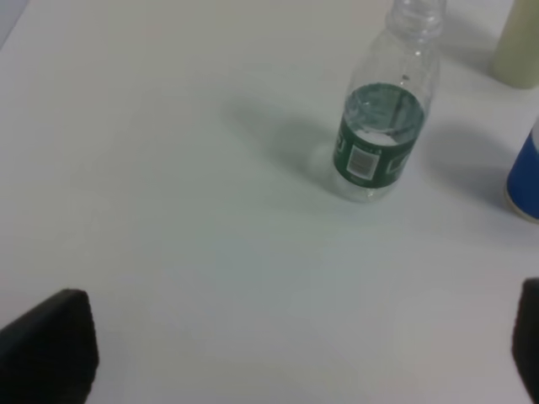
The z-distance from the camera to the label at 386,113 is 13.3 in.
The real-world width of the label at 386,113 is close to 2.2 in.
In camera coordinates, the pale yellow-green tumbler has a depth of 19.2 in.
